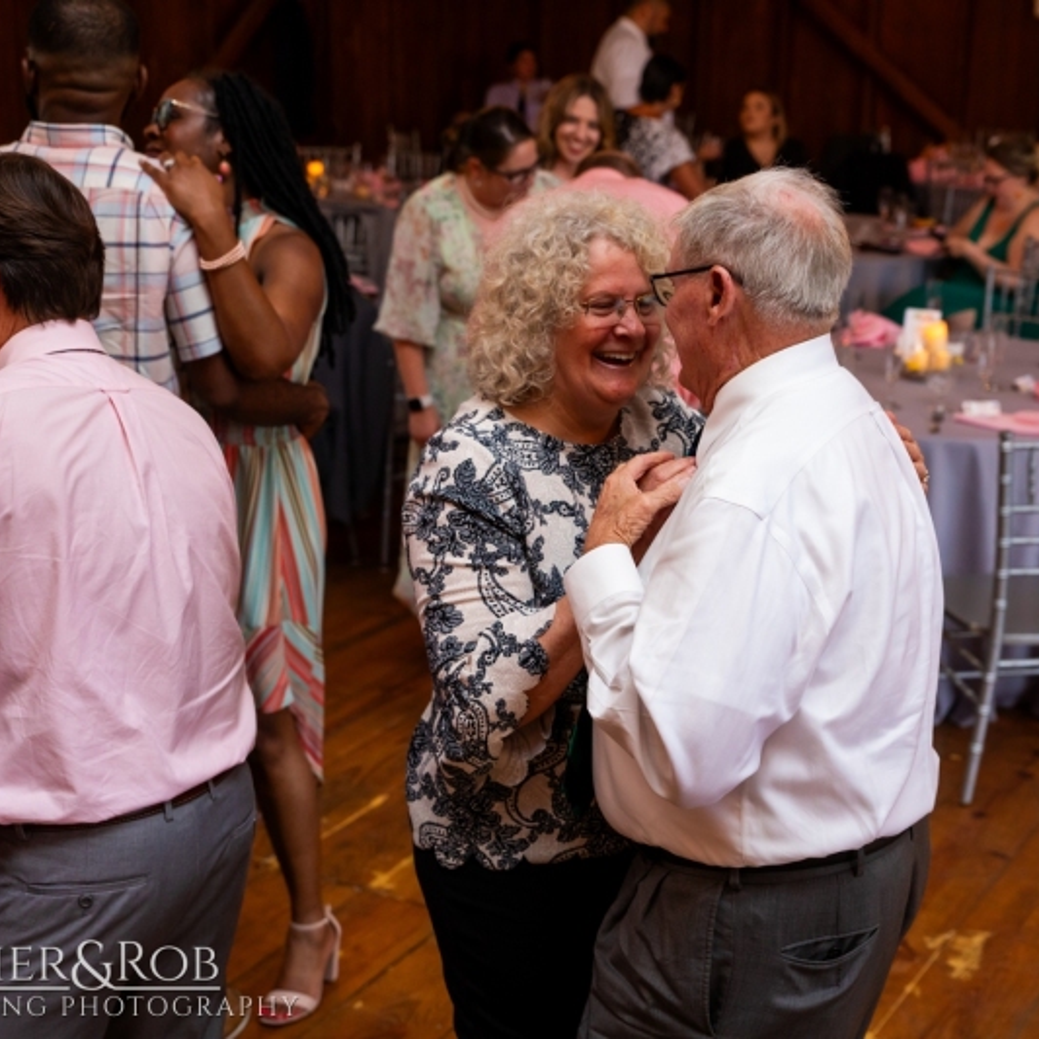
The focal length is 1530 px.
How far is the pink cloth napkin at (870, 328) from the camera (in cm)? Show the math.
Edge pixels: (842, 328), (899, 333)
Real span ≈ 19.8 cm
Span in pixels = √((899 - 842)² + (333 - 328)²) = 57 px
Distance from the camera = focal length × real span / span in pixels = 1530 × 19.8 / 57 = 531.5 cm
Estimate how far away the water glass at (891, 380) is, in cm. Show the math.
Edge pixels: (892, 350), (893, 412)
Real span ≈ 19.4 cm
Span in pixels = √((893 - 892)² + (412 - 350)²) = 62 px
Distance from the camera = focal length × real span / span in pixels = 1530 × 19.4 / 62 = 478.7 cm
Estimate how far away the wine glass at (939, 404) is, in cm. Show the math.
Edge pixels: (937, 370), (937, 433)
Real span ≈ 18.9 cm
Span in pixels = 433 - 370 = 63 px
Distance from the camera = focal length × real span / span in pixels = 1530 × 18.9 / 63 = 459.0 cm
